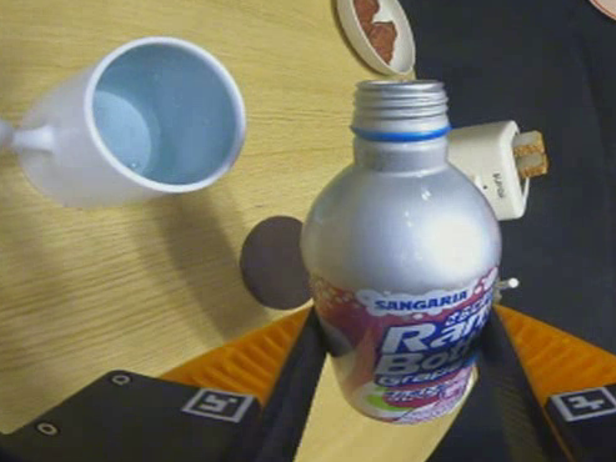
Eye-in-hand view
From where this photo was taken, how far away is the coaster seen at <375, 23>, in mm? 551
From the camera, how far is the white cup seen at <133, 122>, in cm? 22.3
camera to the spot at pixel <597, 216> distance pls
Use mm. 615
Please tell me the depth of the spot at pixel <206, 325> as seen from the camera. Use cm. 29.2
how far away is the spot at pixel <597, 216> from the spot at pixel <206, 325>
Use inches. 27.6
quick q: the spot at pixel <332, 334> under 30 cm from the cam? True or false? true
